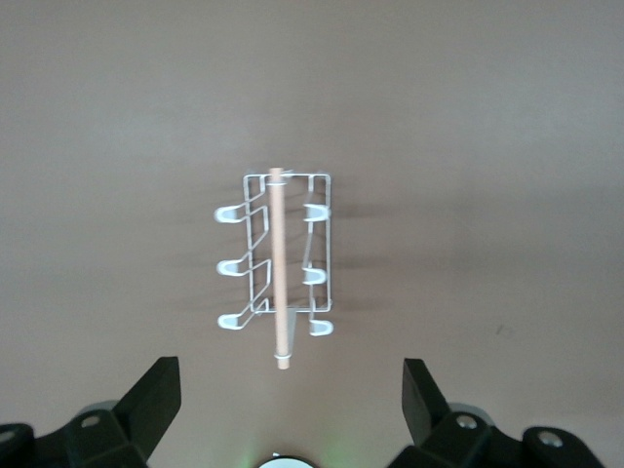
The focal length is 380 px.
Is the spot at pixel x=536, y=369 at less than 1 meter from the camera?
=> Yes.
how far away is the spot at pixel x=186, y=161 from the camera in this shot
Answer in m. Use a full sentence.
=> The distance from the camera to the spot at pixel x=186, y=161 is 0.595 meters.
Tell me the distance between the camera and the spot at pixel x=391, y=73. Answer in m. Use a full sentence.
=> In this image, the depth of the spot at pixel x=391, y=73 is roughly 0.567 meters.
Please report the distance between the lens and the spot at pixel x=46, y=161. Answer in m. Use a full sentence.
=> The spot at pixel x=46, y=161 sits 0.595 meters from the camera.
